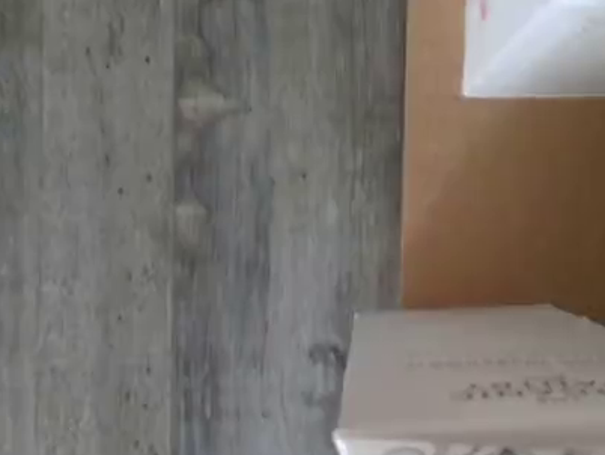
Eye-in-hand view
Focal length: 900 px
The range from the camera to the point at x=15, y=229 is 0.38m.
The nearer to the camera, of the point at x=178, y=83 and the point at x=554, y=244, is the point at x=554, y=244.
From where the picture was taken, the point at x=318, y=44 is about 0.38m away.
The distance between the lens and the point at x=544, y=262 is 0.30m.
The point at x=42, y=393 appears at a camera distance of 0.38m.
